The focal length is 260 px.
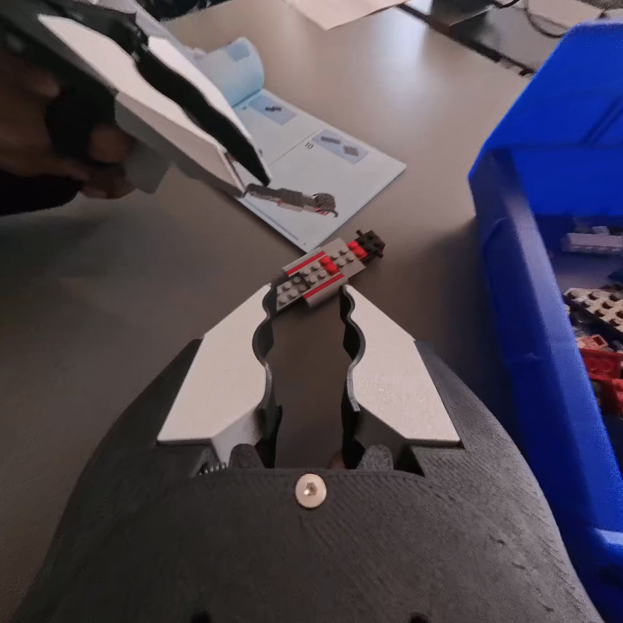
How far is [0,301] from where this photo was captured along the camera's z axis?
201 mm

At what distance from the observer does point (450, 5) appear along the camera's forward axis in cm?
34.8

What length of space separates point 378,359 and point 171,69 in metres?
0.193

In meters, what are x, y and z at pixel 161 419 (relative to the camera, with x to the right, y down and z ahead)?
(-0.038, 0.028, 0.067)

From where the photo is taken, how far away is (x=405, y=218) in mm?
209

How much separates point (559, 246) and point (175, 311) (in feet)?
0.915

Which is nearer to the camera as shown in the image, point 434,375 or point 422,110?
point 434,375

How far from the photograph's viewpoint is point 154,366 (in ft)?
0.567

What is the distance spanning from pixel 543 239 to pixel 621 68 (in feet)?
0.303

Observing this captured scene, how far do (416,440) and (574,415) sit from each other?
0.082m

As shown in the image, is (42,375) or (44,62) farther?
(42,375)

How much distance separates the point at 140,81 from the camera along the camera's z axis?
0.126m

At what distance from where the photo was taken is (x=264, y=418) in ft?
0.237

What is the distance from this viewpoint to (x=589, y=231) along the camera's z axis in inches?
7.32

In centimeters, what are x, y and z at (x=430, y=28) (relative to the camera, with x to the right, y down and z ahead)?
(15.0, -35.5, 32.8)

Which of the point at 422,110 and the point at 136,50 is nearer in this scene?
the point at 136,50

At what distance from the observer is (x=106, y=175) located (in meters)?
0.185

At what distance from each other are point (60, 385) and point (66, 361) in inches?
0.63

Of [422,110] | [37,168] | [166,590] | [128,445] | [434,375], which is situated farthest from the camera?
[422,110]

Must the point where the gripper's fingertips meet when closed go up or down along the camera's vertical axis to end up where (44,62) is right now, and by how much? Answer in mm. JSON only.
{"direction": "up", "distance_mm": 91}

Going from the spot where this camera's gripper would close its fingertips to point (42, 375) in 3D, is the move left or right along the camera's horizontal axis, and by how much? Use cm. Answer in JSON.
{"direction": "left", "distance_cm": 17.9}

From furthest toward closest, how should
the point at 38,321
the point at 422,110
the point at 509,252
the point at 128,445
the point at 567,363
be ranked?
the point at 422,110 → the point at 38,321 → the point at 509,252 → the point at 567,363 → the point at 128,445

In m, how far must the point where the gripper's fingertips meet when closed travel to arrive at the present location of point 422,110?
0.245

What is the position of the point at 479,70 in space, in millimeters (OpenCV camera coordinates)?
(182, -262, 284)

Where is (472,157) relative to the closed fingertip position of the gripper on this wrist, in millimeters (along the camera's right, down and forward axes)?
(144, -121, 78)

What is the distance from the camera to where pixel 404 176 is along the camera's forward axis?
0.228m

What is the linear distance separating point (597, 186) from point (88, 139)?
1.042 feet
